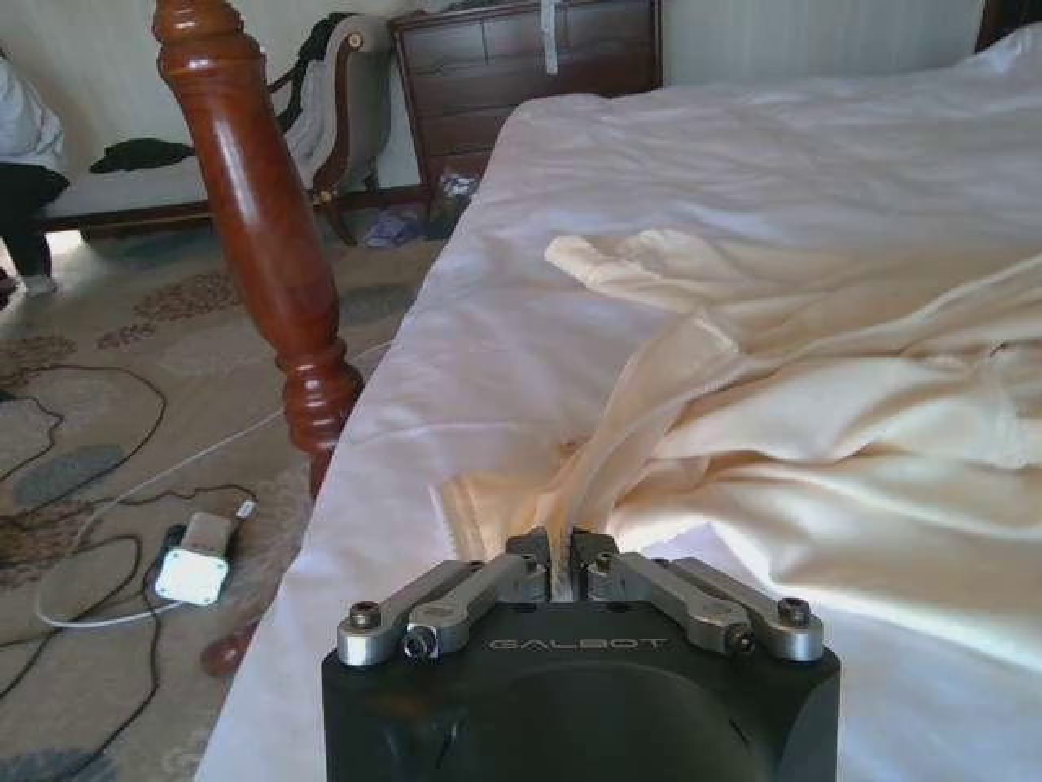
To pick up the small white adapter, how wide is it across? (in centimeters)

9.8cm

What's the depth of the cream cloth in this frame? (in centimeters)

27.0cm

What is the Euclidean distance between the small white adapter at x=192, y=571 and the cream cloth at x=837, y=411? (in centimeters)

112.4cm

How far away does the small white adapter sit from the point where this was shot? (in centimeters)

109.8cm

